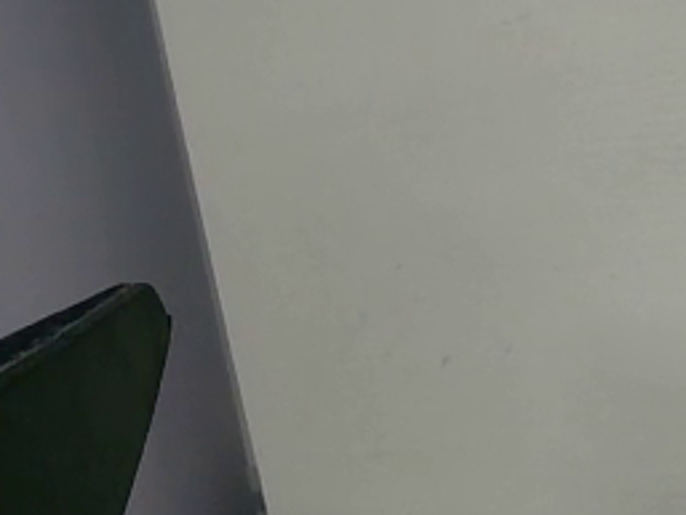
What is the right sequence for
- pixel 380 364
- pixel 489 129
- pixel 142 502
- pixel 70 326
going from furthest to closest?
pixel 142 502 → pixel 380 364 → pixel 489 129 → pixel 70 326

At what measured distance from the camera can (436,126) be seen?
0.319 metres

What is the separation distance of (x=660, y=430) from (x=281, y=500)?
0.152 m

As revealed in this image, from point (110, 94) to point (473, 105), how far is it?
150 millimetres

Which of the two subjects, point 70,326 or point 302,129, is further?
point 302,129

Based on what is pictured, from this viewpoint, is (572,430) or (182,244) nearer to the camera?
(572,430)

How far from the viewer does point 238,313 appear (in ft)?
1.263

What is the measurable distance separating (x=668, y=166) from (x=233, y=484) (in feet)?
0.758

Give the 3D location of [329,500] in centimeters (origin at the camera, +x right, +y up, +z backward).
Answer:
(-0.3, -8.6, -38.0)

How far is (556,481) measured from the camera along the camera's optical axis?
324 millimetres

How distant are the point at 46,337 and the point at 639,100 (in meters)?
0.199

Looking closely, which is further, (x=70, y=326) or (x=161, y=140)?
(x=161, y=140)

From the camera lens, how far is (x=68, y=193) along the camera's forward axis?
383 millimetres

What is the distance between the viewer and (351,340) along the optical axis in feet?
1.175

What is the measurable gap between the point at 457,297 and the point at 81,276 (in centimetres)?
13.9

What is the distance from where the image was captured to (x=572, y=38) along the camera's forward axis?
28.7 cm

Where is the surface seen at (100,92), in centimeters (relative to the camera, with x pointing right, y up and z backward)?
(-8.7, 6.1, -39.4)

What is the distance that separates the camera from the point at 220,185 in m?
0.376

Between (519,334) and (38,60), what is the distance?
0.192m

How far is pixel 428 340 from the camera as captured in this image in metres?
0.339

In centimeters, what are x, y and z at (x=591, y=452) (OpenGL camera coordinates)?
(7.6, -5.9, -31.4)

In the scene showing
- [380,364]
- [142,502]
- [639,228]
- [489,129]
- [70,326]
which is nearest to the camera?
[70,326]

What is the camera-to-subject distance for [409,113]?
12.76 inches
